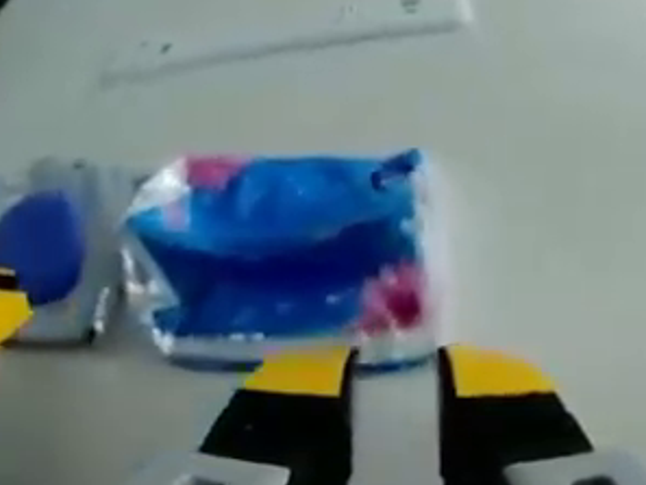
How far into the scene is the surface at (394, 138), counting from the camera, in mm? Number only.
235
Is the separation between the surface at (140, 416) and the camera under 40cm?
Yes
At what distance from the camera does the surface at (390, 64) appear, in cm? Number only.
26.2
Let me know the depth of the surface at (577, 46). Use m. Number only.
0.229
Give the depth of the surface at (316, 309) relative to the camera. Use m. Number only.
0.195
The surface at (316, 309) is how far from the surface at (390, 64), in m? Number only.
0.158
